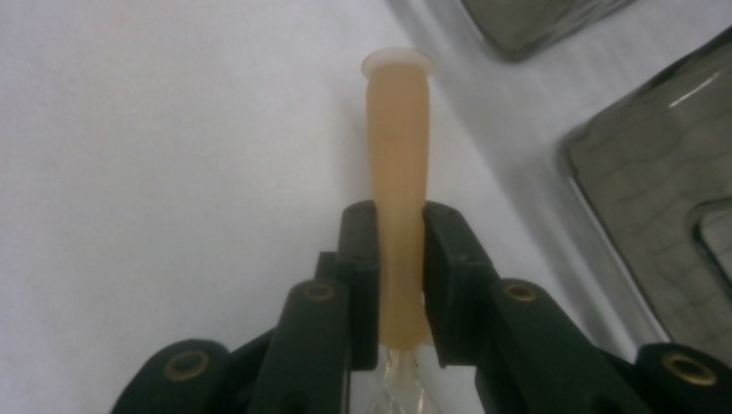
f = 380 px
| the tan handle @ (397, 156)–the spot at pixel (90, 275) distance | 102mm |
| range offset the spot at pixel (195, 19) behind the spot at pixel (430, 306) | 49mm |
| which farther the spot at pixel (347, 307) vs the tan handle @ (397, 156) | The tan handle @ (397, 156) |
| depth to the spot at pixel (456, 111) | 132mm |
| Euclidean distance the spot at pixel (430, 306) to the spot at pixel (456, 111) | 77mm |
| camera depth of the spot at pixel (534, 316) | 62mm |
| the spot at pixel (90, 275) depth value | 115mm |
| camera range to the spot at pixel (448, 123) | 131mm |
